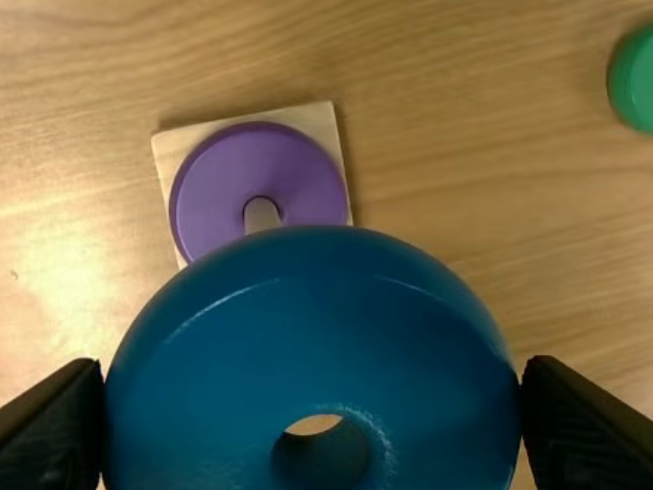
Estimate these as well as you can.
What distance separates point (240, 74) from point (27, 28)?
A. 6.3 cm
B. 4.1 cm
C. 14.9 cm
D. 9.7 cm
D.
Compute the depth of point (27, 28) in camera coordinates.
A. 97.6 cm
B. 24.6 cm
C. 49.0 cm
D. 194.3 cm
B.
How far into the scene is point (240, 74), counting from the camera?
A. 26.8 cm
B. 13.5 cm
A.
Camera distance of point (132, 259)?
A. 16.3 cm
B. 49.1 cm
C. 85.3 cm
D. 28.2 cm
D.
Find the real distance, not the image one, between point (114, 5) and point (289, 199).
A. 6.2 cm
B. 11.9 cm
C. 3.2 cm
B.
